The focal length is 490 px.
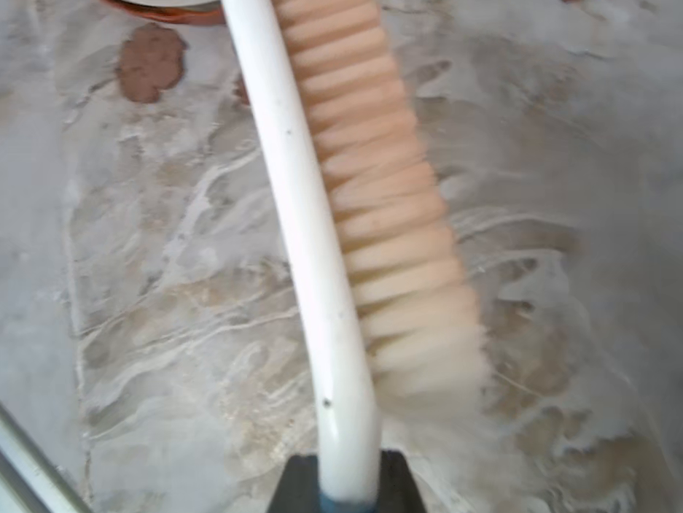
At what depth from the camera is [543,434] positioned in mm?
199

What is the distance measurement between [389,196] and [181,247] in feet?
0.595

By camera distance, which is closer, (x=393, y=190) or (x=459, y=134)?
(x=393, y=190)

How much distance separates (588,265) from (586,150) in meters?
0.046

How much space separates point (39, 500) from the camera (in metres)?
0.258

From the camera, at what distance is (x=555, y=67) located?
210 mm

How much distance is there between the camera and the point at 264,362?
233 millimetres

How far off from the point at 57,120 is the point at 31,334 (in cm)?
11.4

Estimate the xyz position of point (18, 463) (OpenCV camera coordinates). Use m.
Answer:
(-0.164, 0.096, 0.264)

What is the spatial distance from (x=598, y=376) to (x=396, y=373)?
14.1cm

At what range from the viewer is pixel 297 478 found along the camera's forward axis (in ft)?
0.292

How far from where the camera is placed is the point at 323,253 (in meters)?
0.086

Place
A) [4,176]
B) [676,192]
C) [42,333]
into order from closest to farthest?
[676,192] → [42,333] → [4,176]

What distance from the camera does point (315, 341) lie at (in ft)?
0.279

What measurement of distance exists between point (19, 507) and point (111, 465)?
0.056m

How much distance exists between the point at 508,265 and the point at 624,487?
0.278ft

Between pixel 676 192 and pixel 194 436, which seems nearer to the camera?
pixel 676 192

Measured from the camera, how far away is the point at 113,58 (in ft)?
0.912

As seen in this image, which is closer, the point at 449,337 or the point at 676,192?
the point at 449,337

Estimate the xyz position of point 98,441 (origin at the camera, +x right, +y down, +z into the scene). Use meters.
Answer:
(-0.119, 0.082, 0.252)

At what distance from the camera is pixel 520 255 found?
0.679 ft

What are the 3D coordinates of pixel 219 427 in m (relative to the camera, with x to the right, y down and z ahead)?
(-0.056, 0.072, 0.236)

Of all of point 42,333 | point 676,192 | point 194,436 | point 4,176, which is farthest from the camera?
point 4,176
